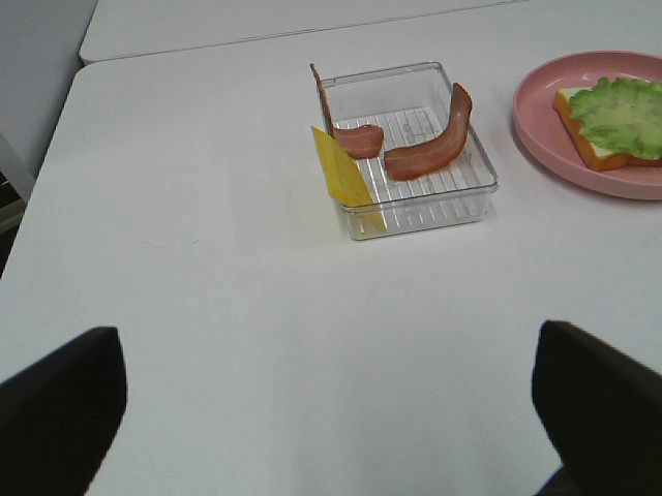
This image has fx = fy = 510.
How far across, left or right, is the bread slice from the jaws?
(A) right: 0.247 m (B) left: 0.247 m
(A) right: 0.247 m
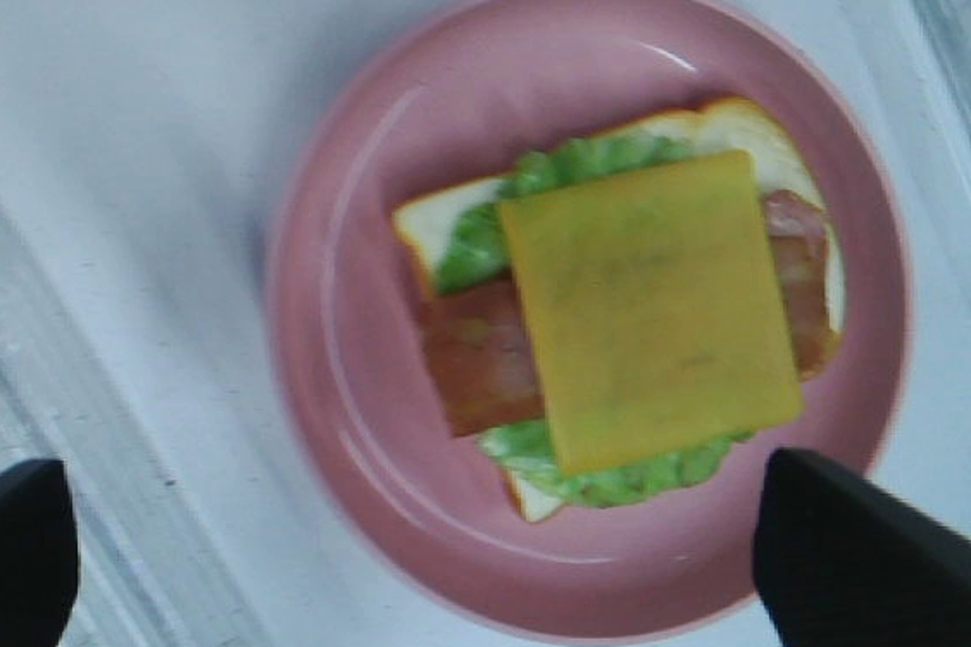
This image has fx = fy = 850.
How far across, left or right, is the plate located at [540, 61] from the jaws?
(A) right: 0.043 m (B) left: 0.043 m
(A) right: 0.043 m
